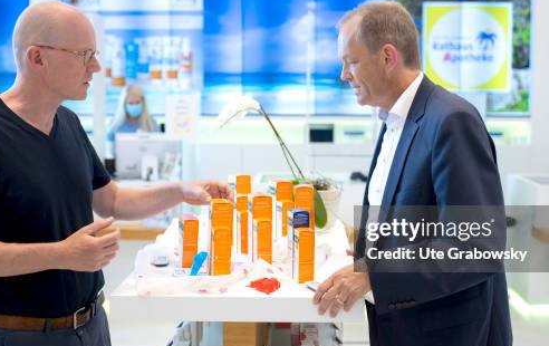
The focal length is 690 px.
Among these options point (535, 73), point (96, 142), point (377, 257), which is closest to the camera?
point (377, 257)

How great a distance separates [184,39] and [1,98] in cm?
543

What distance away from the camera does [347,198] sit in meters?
5.00

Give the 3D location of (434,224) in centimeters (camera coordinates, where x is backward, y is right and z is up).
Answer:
(-177, 41, -13)

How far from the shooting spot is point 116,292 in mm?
1901

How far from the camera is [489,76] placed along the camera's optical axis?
7108 mm

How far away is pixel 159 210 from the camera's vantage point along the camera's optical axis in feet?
8.13

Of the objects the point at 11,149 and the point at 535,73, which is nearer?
the point at 11,149

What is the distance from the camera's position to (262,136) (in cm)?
731

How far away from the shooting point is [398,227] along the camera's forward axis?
1824mm

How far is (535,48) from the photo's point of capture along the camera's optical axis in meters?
6.93

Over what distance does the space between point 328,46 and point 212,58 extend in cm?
122

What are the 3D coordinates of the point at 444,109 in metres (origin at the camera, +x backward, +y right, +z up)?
(-1.74, 0.43, 0.16)

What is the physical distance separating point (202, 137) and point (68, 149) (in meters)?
5.17

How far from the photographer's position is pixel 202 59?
23.8 feet

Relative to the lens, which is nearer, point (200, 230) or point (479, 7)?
point (200, 230)

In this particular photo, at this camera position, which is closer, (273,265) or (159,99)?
(273,265)

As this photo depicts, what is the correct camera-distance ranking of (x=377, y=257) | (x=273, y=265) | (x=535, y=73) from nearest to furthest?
1. (x=377, y=257)
2. (x=273, y=265)
3. (x=535, y=73)

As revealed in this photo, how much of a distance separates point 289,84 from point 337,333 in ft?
15.3

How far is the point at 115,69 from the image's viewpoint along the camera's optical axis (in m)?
7.30

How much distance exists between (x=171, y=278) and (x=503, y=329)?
936 mm

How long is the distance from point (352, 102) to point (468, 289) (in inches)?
216

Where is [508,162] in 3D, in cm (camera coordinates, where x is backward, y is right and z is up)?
(-672, 230, 10)
